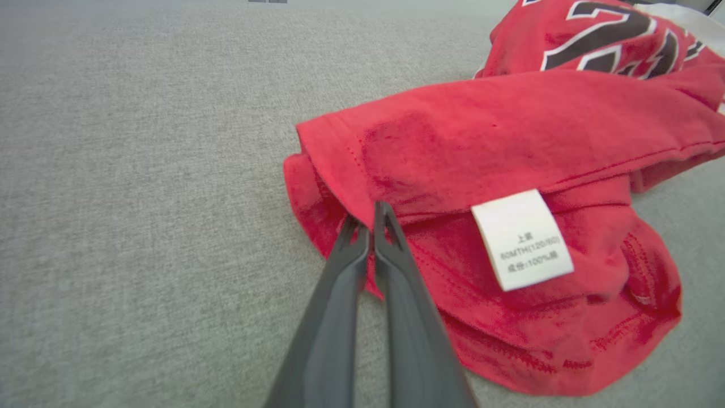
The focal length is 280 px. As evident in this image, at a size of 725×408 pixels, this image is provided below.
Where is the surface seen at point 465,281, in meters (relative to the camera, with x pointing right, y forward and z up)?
(0.042, 0.112, -0.035)

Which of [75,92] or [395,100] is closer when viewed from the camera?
[395,100]

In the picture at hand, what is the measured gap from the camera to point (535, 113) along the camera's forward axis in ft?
0.339

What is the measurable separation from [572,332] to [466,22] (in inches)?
14.91

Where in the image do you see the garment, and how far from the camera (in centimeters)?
(510, 147), 10.4 centimeters

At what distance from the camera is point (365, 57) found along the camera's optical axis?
22.4cm

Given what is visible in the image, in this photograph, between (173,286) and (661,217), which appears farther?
(661,217)

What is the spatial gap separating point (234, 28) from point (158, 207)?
0.595 ft

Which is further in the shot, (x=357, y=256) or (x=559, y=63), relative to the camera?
(x=559, y=63)

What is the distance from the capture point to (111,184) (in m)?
0.118

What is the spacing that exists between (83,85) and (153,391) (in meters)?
0.172

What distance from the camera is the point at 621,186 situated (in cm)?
11.0

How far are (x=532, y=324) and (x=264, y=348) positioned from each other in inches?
3.83

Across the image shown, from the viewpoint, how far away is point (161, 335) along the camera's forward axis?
0.091 m

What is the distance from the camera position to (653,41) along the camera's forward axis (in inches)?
4.63

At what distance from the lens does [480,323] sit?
105 mm

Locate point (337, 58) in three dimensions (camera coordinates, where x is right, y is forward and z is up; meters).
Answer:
(-0.019, 0.215, 0.108)

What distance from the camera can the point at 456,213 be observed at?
110 mm
